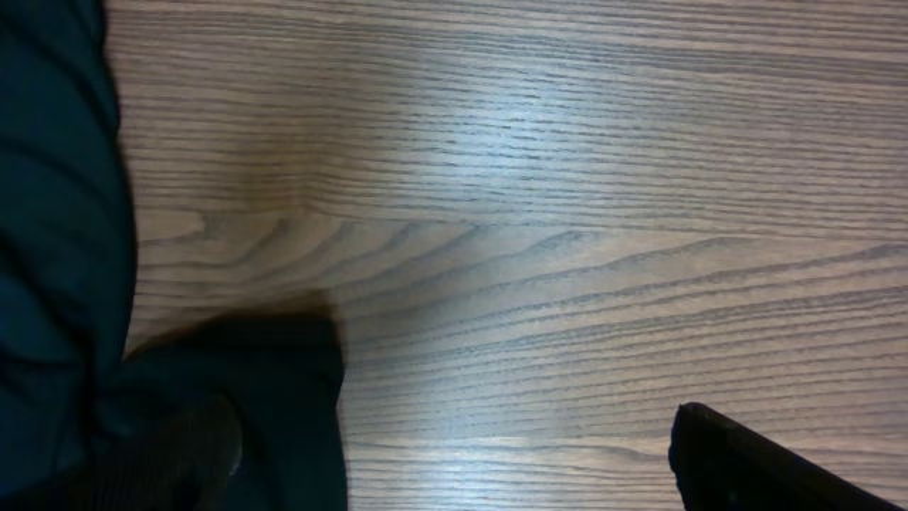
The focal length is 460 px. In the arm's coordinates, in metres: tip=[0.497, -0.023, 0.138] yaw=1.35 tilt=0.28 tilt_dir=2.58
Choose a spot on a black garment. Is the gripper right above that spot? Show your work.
Black garment: pixel (80, 402)
Going straight down, the gripper lands at: (426, 270)
Offset right in the image: about -0.161 m
Offset up in the image: about -0.056 m
Image right, in the arm's axes = (cos(yaw), sin(yaw)) = (cos(1.35), sin(1.35)) = (0.219, 0.976)
Image up, in the arm's axes = (-sin(yaw), cos(yaw)) = (-0.976, 0.219)
Move = offset right * image right + offset up * image up = -0.161 * (0.219, 0.976) + (-0.056) * (-0.976, 0.219) = (0.019, -0.169) m
Target = tip + move = (0.497, -0.023) + (0.019, -0.169) = (0.516, -0.192) m
Length of the move = sqrt(0.019^2 + (-0.169)^2) = 0.170 m
Lined up (within 0.02 m)? 0.170 >= 0.02, so no
